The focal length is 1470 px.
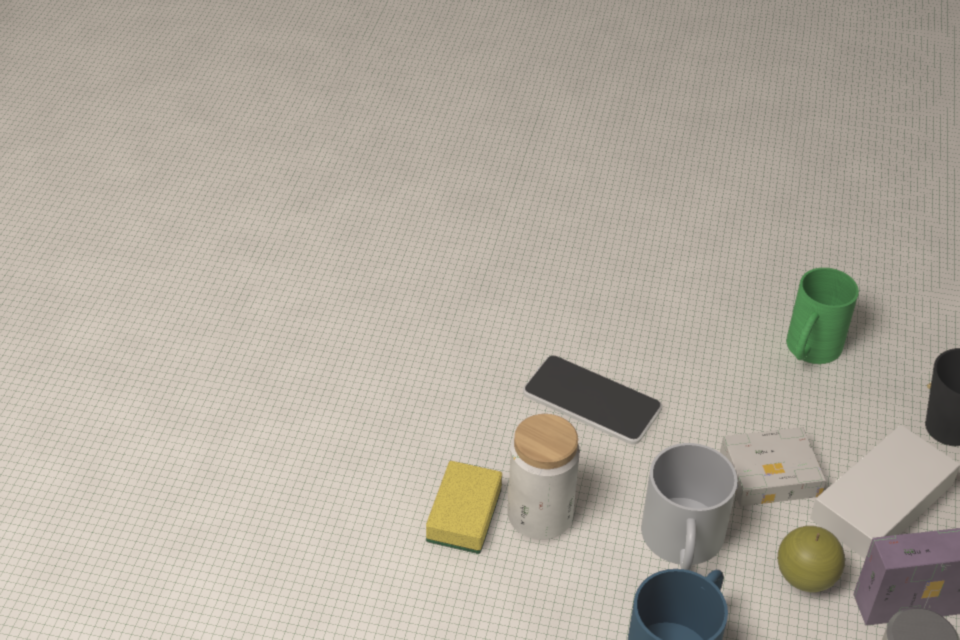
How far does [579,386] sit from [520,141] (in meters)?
0.470

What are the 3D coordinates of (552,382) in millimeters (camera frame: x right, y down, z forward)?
(84, 72, 1699)

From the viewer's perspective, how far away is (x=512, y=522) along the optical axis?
61.02 inches

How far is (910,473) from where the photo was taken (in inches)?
62.13

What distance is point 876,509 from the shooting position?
5.060 feet

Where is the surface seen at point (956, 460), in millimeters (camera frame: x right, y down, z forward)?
(531, 157, 1639)

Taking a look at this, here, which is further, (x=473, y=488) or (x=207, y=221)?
(x=207, y=221)

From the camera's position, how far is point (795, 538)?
1487mm

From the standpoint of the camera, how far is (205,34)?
2.199 metres

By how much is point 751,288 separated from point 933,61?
23.72 inches

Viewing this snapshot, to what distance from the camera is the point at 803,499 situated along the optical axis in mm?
1595

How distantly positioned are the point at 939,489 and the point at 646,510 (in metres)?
0.326

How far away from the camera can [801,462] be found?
5.232ft

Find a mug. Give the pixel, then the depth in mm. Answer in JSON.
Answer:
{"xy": [822, 315], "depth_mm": 1686}

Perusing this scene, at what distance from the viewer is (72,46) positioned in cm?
217.0

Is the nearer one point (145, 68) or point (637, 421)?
point (637, 421)

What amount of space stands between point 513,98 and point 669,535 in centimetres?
81.7

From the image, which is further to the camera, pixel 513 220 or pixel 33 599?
pixel 513 220
